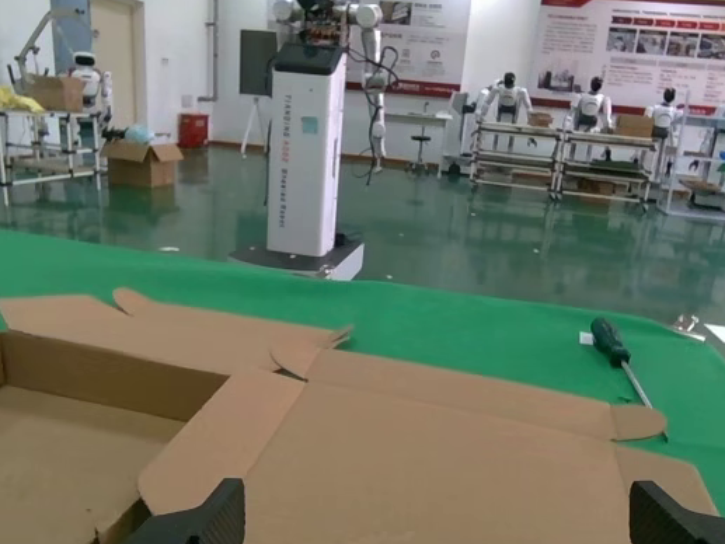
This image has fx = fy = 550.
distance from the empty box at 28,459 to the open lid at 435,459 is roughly 29.8 cm
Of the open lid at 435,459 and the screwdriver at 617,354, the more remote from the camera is the screwdriver.
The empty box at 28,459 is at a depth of 41.5 cm.
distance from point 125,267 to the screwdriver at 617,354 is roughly 69.3 cm
